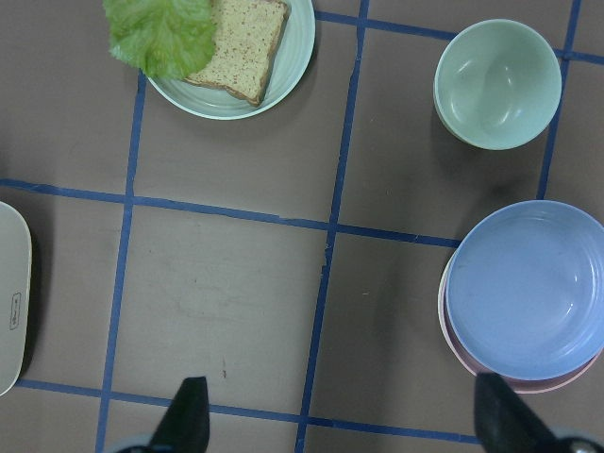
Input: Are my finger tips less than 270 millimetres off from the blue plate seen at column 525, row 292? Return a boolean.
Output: false
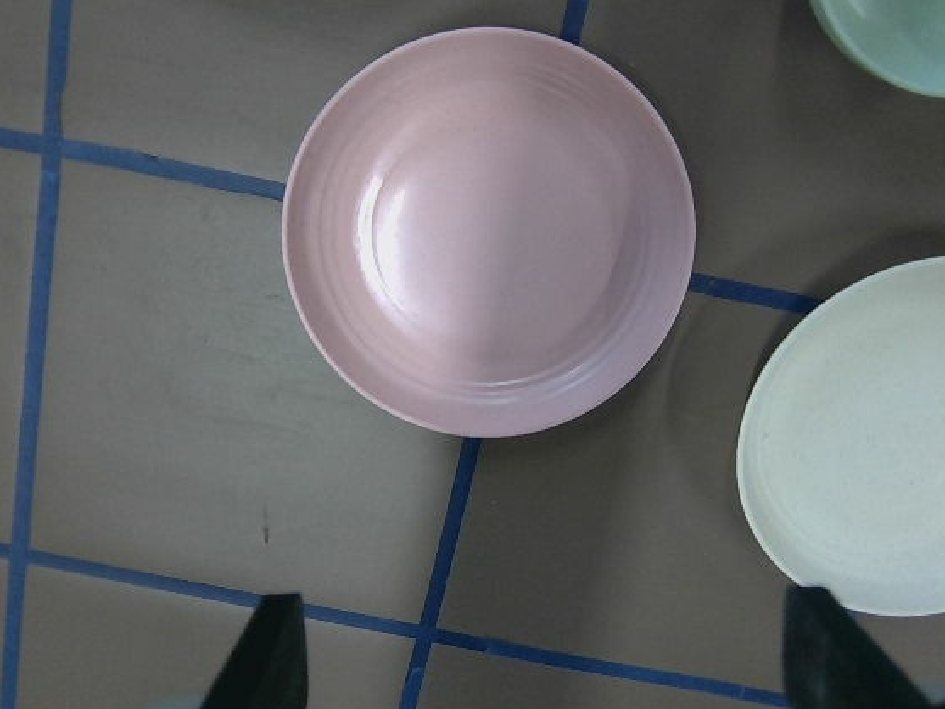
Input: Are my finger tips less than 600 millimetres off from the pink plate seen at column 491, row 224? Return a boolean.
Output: true
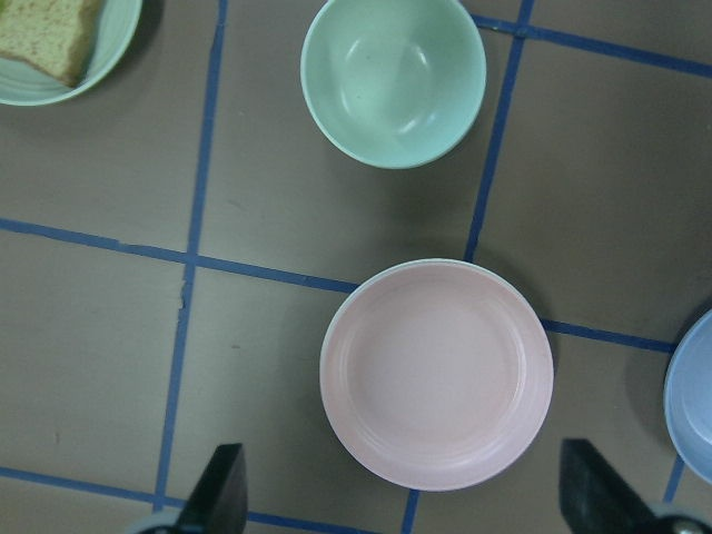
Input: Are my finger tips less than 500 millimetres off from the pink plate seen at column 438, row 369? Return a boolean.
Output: true
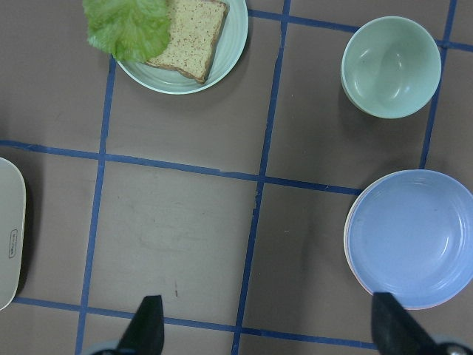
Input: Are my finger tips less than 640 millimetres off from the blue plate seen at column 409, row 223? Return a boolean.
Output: true
